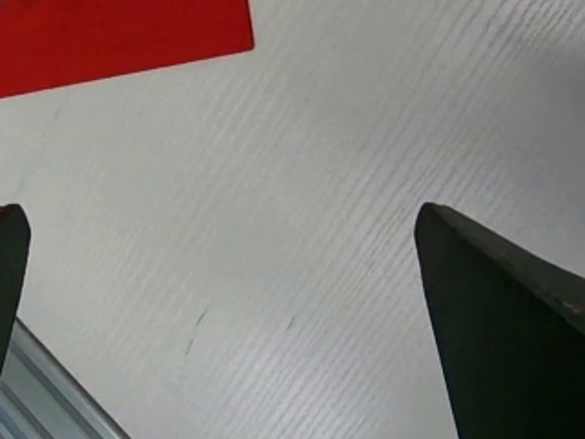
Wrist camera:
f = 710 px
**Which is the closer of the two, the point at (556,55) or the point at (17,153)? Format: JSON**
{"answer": "point at (556,55)"}

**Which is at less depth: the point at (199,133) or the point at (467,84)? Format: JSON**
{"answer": "point at (467,84)"}

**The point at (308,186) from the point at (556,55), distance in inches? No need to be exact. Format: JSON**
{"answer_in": 4}

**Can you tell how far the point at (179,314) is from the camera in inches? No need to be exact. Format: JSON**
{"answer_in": 14}

